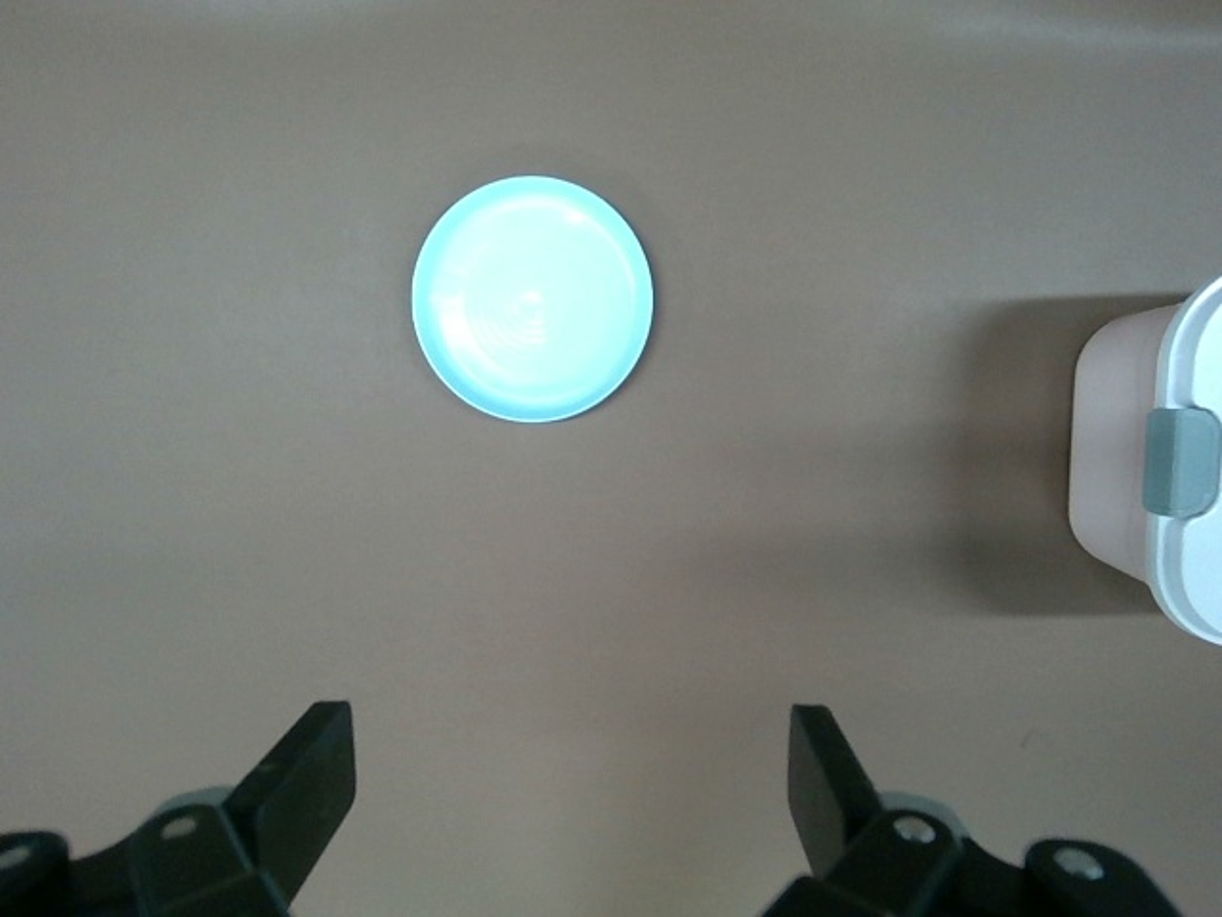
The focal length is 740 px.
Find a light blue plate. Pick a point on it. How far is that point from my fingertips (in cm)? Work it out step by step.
Where the fingertips would meet: pixel (570, 746), depth ≈ 16.4 cm
Light blue plate: pixel (531, 287), depth ≈ 57.8 cm
Forward = object depth - fingertip depth = 57.8 - 16.4 = 41.4 cm
Right of the fingertips ≈ -5.6 cm
Down from the fingertips ≈ -20.2 cm
Distance = sqrt(forward^2 + right^2 + down^2) = sqrt(41.4^2 + (-5.6)^2 + (-20.2)^2) = 46.4 cm
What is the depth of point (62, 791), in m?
0.642
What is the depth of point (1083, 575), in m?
0.607
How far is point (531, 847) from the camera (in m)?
0.643
